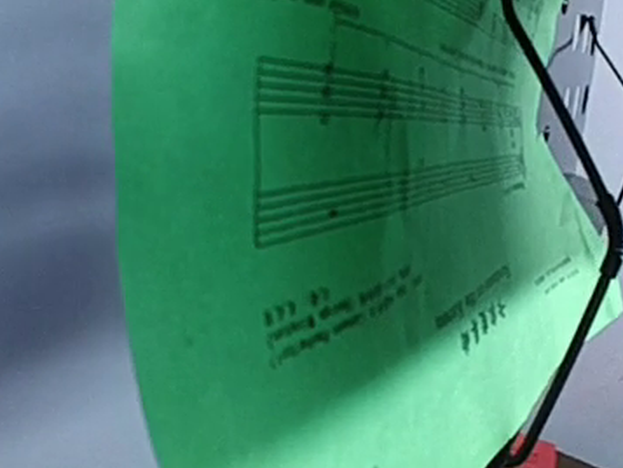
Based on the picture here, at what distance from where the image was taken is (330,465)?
0.098 m

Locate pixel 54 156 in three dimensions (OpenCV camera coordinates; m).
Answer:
(-0.232, -0.069, 0.493)

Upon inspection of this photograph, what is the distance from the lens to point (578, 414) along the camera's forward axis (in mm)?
854

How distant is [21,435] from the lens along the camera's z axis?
526 millimetres

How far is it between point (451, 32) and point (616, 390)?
0.855m

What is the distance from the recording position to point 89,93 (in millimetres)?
504

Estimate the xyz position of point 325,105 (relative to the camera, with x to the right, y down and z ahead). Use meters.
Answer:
(0.002, -0.020, 0.092)

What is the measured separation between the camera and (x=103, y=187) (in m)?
0.542

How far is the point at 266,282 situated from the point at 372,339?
1.37 inches

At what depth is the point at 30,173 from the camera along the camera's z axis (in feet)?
1.569

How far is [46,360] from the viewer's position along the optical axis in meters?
0.534

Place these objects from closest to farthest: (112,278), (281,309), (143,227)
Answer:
(143,227) < (281,309) < (112,278)

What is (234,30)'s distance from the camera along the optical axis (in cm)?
7.2

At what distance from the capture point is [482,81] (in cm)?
15.8

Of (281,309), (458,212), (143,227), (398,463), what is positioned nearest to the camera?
(143,227)

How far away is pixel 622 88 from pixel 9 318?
0.816 m

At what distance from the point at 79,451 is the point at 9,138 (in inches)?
13.52

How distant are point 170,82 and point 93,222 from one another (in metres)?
0.515

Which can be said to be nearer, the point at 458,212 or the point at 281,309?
the point at 281,309

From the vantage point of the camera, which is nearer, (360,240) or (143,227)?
(143,227)

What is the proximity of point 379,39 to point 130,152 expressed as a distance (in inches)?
2.34

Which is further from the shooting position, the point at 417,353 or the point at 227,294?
the point at 417,353

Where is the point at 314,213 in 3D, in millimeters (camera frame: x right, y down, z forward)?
(1, -3, 93)
